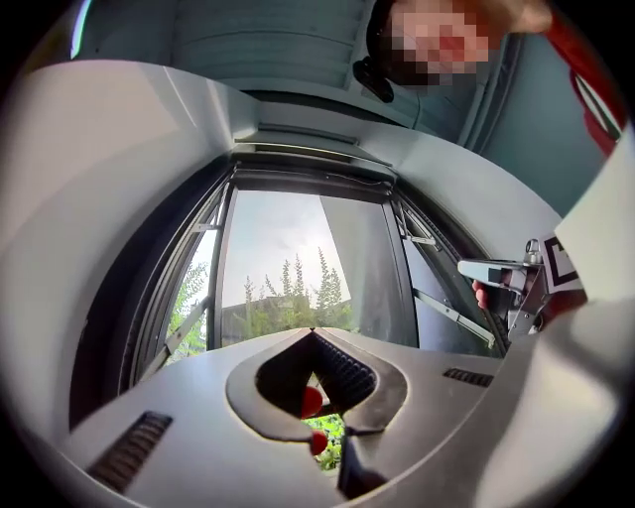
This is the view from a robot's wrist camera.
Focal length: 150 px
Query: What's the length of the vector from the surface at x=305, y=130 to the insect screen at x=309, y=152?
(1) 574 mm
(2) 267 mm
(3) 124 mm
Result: (1)
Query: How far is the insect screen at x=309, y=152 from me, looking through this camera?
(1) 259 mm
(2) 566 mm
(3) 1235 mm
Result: (2)
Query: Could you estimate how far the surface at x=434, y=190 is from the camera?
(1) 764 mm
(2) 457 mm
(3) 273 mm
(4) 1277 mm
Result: (2)
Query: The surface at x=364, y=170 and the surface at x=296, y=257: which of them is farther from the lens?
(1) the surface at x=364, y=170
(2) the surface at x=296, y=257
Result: (1)
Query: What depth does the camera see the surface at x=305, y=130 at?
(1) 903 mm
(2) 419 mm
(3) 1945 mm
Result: (1)
